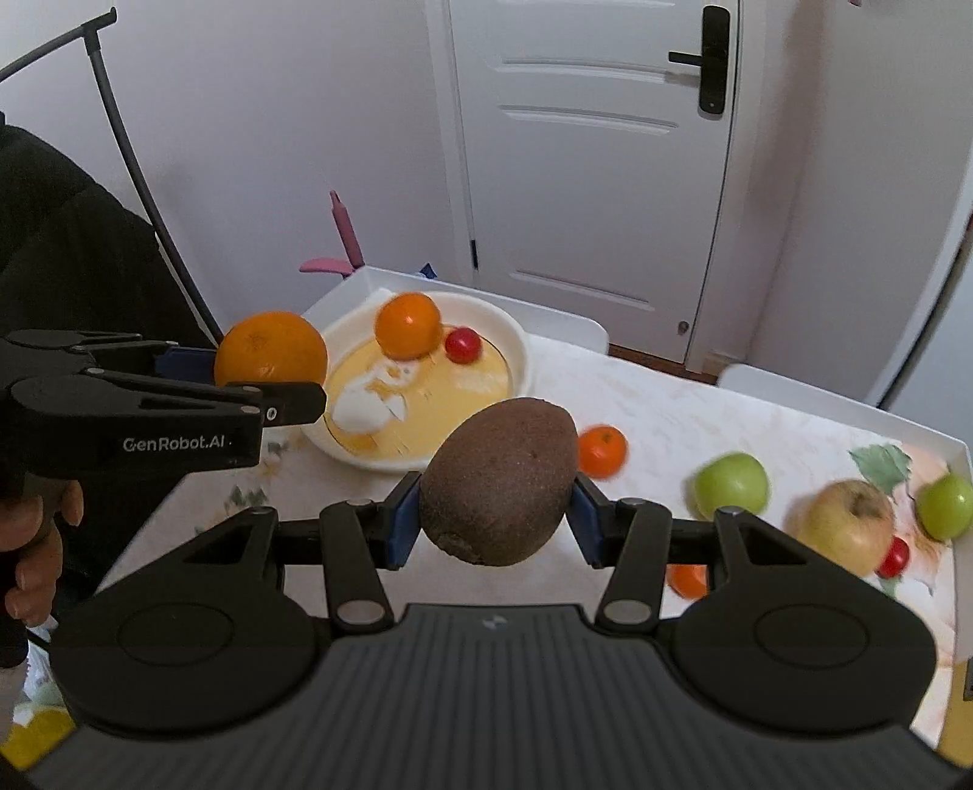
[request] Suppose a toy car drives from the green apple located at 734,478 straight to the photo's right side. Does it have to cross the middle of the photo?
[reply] no
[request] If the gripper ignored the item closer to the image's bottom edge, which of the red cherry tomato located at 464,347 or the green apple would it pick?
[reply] the red cherry tomato
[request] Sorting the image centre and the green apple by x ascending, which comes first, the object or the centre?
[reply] the centre
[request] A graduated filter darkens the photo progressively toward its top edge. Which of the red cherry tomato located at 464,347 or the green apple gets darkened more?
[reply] the red cherry tomato
